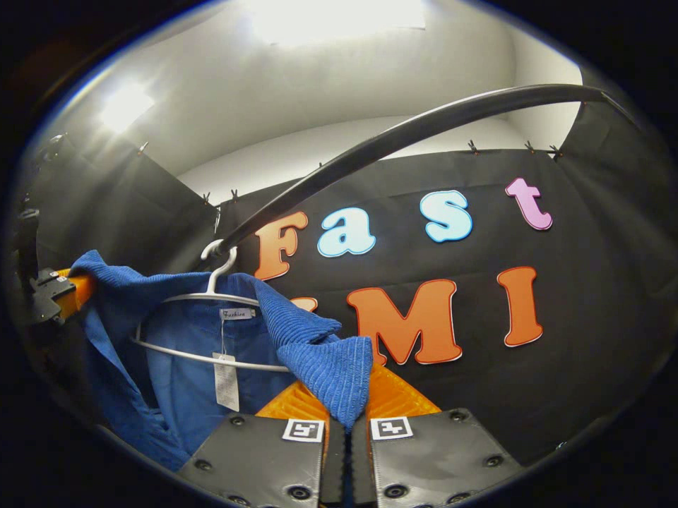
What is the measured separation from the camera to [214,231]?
1.262 meters

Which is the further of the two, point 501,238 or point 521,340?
point 501,238

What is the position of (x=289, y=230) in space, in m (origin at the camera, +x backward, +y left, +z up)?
(-1.070, 0.237, 0.130)

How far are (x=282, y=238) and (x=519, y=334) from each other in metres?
1.101

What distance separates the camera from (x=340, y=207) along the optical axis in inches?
40.63

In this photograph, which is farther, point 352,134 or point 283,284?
point 352,134

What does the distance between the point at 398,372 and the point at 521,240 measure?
736mm

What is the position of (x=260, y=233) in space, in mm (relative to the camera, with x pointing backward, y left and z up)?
(-1130, 411, 120)

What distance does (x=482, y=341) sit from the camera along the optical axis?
23.72 inches

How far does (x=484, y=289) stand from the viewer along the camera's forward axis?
2.202ft

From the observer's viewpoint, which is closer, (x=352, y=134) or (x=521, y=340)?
(x=521, y=340)

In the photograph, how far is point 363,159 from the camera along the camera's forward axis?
156 mm

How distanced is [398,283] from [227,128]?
8.189ft

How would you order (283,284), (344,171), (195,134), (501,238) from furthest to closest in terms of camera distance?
(195,134) > (283,284) > (501,238) > (344,171)

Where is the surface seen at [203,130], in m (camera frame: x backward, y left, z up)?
(-1.839, 1.509, 1.565)

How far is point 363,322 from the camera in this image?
765mm

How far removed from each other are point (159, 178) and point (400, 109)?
7.684ft

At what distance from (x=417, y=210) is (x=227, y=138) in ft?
7.888

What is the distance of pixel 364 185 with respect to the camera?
1054 mm

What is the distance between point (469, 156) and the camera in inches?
37.51

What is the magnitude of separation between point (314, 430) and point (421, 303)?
2.439ft

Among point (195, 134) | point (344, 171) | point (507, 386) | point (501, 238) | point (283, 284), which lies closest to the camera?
point (344, 171)

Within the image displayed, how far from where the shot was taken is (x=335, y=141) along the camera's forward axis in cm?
189.3
